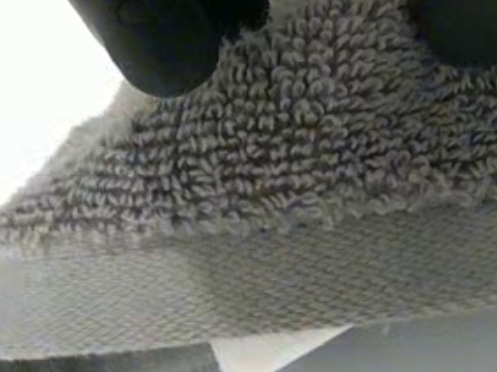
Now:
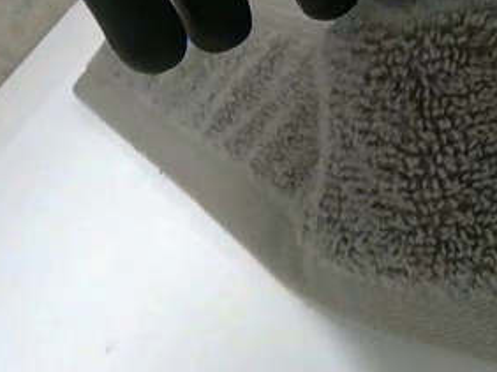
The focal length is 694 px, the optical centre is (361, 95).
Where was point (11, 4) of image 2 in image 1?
out of view
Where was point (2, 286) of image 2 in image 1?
out of view
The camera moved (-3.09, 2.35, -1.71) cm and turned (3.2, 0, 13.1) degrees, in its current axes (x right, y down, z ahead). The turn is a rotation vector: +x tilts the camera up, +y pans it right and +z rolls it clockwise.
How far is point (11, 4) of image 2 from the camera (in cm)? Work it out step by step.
Match in image 1: out of view, so can't triangulate
Estimated depth ≈ 59.2 cm
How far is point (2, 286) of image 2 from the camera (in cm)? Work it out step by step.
Match in image 1: out of view, so can't triangulate
Estimated depth ≈ 33.3 cm
